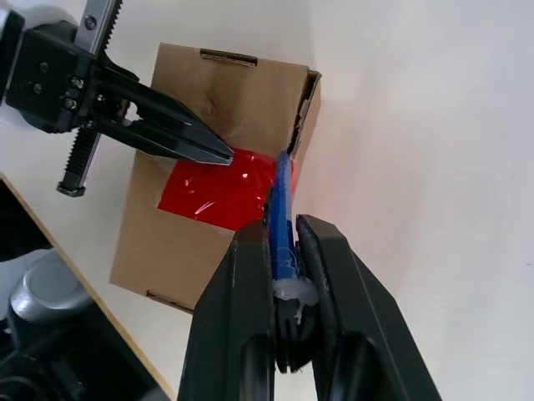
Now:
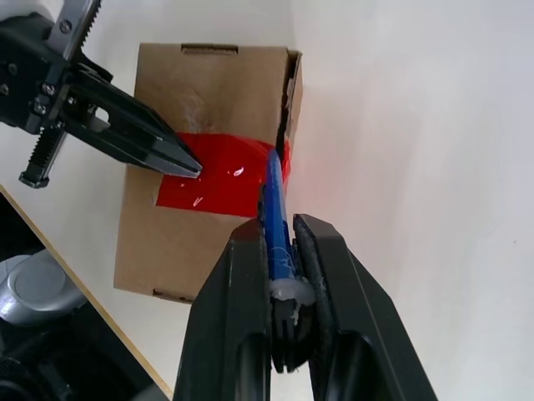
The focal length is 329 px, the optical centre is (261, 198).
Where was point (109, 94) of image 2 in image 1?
moved
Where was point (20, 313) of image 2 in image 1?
[35, 311]
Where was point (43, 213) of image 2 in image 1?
[59, 221]
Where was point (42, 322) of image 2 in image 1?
[56, 320]
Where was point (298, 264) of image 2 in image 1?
on the gripper
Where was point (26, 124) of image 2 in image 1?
moved
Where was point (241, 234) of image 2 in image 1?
on the gripper
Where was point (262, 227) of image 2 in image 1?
on the gripper
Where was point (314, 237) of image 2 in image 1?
on the gripper
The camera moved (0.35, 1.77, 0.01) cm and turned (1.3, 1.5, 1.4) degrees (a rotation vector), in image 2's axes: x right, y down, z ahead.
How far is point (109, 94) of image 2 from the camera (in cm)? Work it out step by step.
In image 1: it moved, so can't triangulate
Depth by eye ≈ 15.6 cm
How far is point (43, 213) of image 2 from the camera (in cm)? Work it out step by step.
In image 1: (59, 221)
Lens distortion: small
Corrected for the turn = (59, 221) rotated by (-1.3, -1.5, -1.4) degrees = (47, 234)
Parallax in y = 234 - 213 = 21 px
Pixels from centre = 234 - 198 = 36 px
Depth = (focal length × move down - pixels from centre × move ahead) / parallax = (329 × 1.77 - 36 × 0.01) / 21 = (582.33 - 0.36) / 21 = 581.97 / 21 = 27.7 cm
